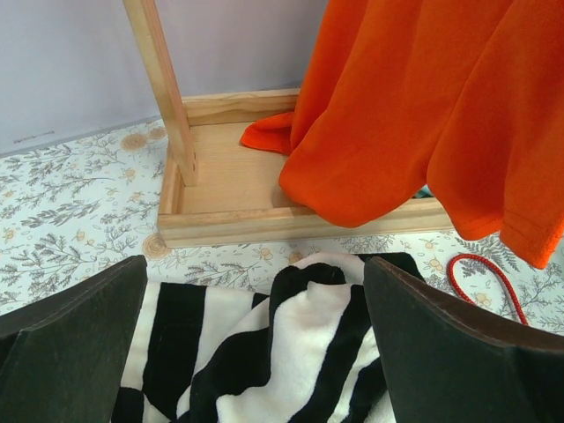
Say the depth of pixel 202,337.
39.3 cm

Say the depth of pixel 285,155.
55.6 cm

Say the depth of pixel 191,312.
40.6 cm

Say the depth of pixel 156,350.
38.5 cm

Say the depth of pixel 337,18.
37.1 cm

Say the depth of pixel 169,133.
44.5 cm

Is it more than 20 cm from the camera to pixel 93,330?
nope

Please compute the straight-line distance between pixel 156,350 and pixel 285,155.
31.4 cm

